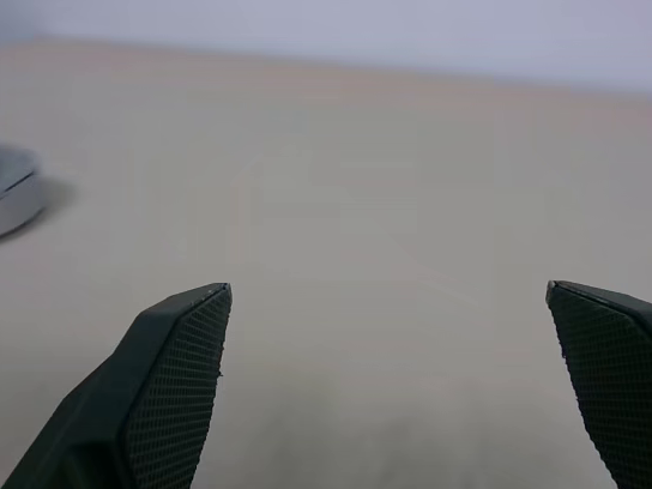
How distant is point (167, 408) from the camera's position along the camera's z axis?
7.0cm

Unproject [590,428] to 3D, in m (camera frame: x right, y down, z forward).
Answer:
(0.049, 0.034, 0.086)

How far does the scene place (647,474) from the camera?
0.07m

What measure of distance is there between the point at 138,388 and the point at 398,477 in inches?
4.23

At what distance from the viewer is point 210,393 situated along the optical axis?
0.09m

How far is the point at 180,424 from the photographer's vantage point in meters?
0.07

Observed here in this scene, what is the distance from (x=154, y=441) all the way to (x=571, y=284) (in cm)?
8.5

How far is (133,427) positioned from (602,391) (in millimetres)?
77

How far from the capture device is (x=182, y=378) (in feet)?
0.25

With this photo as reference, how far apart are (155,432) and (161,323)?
0.02m

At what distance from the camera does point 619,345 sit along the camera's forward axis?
0.08 metres

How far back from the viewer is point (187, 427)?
0.08 m

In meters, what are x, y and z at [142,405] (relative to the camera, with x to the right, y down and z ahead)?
(-0.025, 0.022, 0.063)

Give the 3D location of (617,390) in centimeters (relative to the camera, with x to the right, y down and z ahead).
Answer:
(4.9, 2.5, 7.8)

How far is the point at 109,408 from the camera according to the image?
0.06 metres

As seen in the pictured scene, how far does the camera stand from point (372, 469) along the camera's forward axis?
147mm
